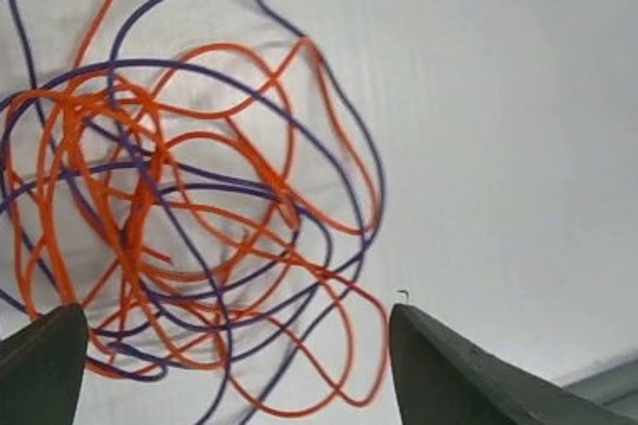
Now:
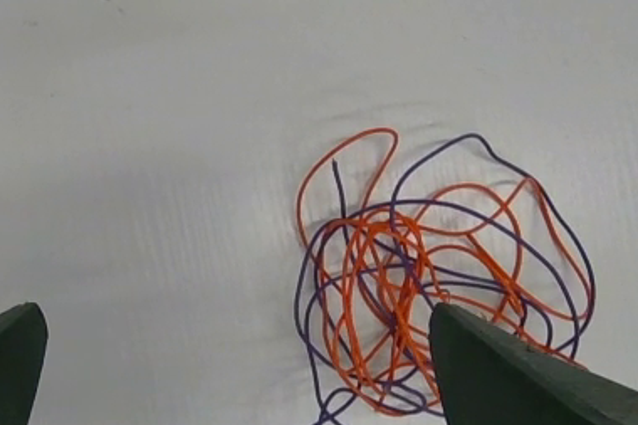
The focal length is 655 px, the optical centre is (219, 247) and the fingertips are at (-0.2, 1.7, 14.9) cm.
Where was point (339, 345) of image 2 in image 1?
[41, 282]
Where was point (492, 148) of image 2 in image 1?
out of view
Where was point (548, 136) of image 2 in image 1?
out of view
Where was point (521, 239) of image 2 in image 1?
[295, 125]
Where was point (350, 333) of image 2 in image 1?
[55, 265]
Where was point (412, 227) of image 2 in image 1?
[148, 106]
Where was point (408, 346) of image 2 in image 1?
[144, 277]
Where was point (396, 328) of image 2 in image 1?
[126, 255]
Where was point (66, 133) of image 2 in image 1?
out of view
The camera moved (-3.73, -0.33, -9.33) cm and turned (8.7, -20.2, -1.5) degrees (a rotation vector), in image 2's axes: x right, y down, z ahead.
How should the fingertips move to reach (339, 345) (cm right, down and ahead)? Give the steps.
Match in image 1: (41, 282)
Lens distortion: small
Without the rotation = (41, 282) rotated by (-8.7, 20.2, 1.5) degrees = (273, 380)
Parallax in x = 273 - 339 = -66 px
Pixels from centre = 273 - 219 = 54 px
Depth = (focal length × move right - pixels from centre × move ahead) / parallax = (655 × (-3.73) - 54 × (-9.33)) / (-66) = (-2443.15 - (-503.82)) / (-66) = -1939.33 / (-66) = 29.4 cm
Right of the camera = (x - centre x) × depth / focal length = (339 - 219) × 29.4 / 655 = 5.4 cm
Down from the camera = (y - centre y) × depth / focal length = (345 - 247) × 29.4 / 655 = 4.4 cm
From the fingertips = (right, down, depth) - fingertips = (5.4, 4.4, 29.4) - (-0.2, 1.7, 14.9) = (5.6, 2.7, 14.5) cm
Between the fingers? no
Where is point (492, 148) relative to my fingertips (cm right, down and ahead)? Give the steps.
Match in image 1: out of view, so can't triangulate
Depth by eye ≈ 29.4 cm
Right of the camera ≈ 12.5 cm
Down from the camera ≈ -4.5 cm
From the fingertips = (right, down, depth) - fingertips = (12.5, -4.5, 29.4) - (-0.2, 1.7, 14.9) = (12.7, -6.2, 14.5) cm
Between the fingers? no
